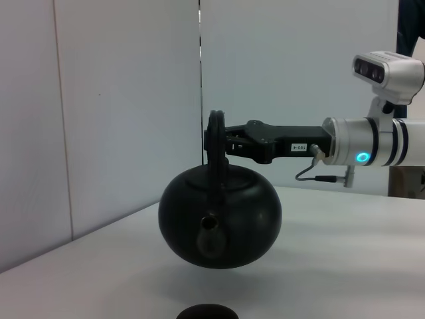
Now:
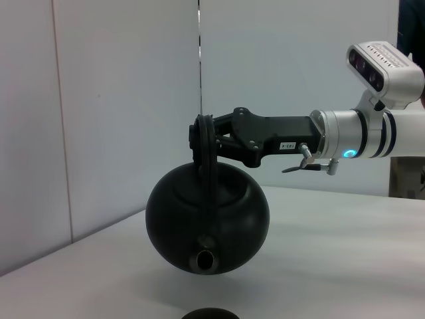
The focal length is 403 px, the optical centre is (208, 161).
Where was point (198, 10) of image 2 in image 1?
[199, 10]
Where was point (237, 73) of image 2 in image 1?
[238, 73]
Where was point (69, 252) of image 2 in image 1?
[71, 250]
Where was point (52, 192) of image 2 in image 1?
[53, 189]
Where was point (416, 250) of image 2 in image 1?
[419, 248]
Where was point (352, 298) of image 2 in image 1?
[358, 294]
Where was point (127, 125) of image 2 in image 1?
[129, 124]
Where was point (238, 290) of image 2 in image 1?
[243, 286]
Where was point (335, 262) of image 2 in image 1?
[339, 259]
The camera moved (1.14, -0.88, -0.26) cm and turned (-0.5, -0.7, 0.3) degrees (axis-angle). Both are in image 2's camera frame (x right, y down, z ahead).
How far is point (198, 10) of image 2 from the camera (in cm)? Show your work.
In image 1: (199, 10)
Lens distortion: small
With the camera's turn undone = (199, 10) rotated by (0.5, 0.7, -0.3) degrees = (203, 6)
Parallax in x = 203 - 198 = 5 px, too small to triangulate
Depth by eye ~ 92.9 cm
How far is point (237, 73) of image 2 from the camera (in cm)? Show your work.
In image 1: (238, 73)
Lens distortion: small
With the camera's turn undone = (238, 73) rotated by (0.5, 0.7, -0.3) degrees = (243, 69)
Parallax in x = 243 - 237 = 6 px, too small to triangulate
Depth by eye ~ 91.6 cm
